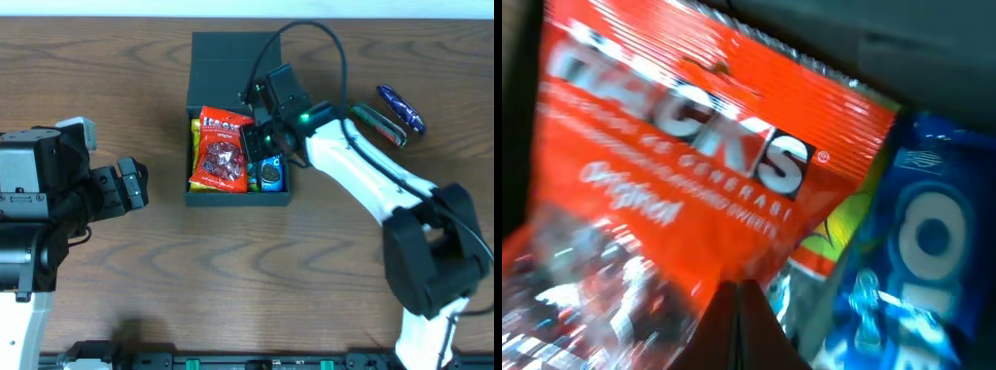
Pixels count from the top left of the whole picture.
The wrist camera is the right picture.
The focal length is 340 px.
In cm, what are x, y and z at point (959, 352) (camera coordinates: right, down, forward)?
(6.9, 5.5, 11.2)

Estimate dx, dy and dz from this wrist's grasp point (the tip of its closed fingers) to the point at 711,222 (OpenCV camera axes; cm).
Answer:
(-0.7, -2.3, 1.1)

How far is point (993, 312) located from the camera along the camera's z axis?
11.2 cm

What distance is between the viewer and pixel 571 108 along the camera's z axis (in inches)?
4.24

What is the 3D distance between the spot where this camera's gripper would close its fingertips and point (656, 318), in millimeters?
31

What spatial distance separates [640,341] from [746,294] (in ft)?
0.169

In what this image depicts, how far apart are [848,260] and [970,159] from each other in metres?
0.058

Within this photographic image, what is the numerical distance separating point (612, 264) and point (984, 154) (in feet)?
0.433

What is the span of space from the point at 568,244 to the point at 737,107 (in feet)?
0.242

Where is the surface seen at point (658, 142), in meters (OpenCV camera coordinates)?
(-0.029, -0.014, 0.106)

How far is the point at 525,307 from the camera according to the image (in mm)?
111

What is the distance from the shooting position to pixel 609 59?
0.348ft

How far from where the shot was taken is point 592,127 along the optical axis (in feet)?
0.351

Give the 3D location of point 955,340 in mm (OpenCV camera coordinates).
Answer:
(67, 51, 112)

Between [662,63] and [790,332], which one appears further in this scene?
[790,332]

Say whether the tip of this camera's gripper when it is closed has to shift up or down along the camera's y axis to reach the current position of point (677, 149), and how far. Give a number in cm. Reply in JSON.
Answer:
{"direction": "up", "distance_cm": 4.6}

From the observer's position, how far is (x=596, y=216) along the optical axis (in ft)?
0.355

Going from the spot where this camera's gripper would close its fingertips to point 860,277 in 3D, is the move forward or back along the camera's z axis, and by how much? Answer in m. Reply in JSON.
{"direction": "forward", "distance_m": 0.033}

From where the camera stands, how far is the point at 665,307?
10.8cm

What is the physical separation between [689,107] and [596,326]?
79 millimetres

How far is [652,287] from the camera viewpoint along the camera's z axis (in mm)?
108

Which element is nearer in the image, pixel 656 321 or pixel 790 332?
pixel 656 321

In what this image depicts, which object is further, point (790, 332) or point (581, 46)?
point (790, 332)

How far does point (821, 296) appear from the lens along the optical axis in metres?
0.150
